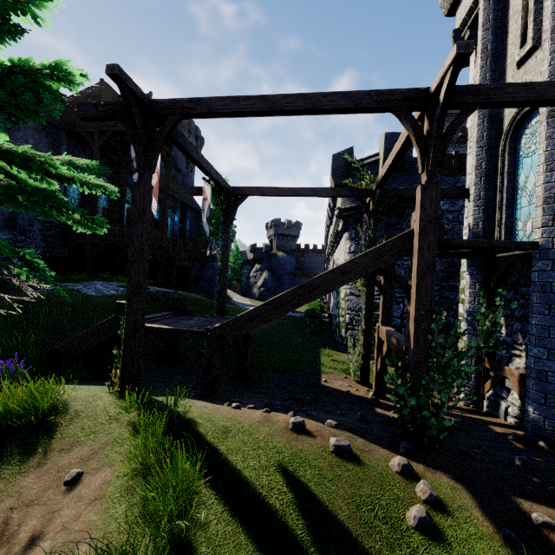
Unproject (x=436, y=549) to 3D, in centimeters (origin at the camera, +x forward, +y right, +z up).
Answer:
(313, 180, -307)

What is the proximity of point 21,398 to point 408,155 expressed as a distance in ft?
52.4

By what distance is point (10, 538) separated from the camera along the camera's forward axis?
3141 millimetres

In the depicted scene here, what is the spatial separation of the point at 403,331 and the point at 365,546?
41.0 feet

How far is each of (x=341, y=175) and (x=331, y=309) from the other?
1552 centimetres

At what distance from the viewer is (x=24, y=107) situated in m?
3.59

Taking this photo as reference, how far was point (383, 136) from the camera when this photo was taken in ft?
45.0

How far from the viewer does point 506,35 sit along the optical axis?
348 inches

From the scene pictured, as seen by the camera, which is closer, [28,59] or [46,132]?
[28,59]

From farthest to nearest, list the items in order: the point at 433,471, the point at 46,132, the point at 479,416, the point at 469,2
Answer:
1. the point at 46,132
2. the point at 469,2
3. the point at 479,416
4. the point at 433,471

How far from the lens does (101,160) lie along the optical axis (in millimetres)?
24312

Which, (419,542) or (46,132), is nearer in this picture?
(419,542)

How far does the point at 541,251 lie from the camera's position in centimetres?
626

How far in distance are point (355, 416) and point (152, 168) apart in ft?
25.5

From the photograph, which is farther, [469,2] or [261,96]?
[469,2]

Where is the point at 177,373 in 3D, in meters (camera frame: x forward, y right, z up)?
(9.57, -3.45, -3.30)

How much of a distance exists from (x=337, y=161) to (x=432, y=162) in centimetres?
1186

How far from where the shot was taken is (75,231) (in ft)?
65.2

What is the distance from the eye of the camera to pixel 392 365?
19.2 ft

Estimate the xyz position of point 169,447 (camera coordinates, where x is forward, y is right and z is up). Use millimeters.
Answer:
(4121, -1603, -2531)

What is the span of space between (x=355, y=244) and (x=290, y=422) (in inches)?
508

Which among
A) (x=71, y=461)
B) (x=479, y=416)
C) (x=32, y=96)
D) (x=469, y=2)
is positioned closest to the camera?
(x=32, y=96)

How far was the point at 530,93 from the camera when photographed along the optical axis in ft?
16.8
